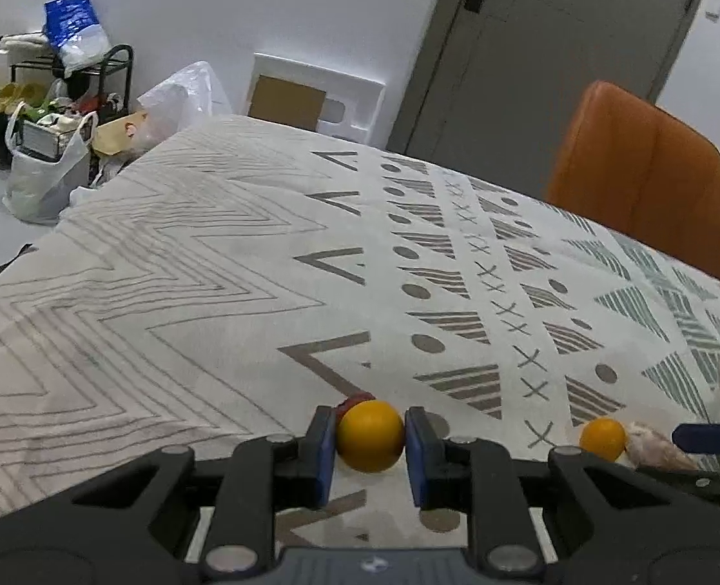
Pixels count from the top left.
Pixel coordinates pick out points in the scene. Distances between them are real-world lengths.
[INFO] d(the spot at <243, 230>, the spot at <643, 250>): 439mm
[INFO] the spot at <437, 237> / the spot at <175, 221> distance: 186mm
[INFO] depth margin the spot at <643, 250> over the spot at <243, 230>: 186mm
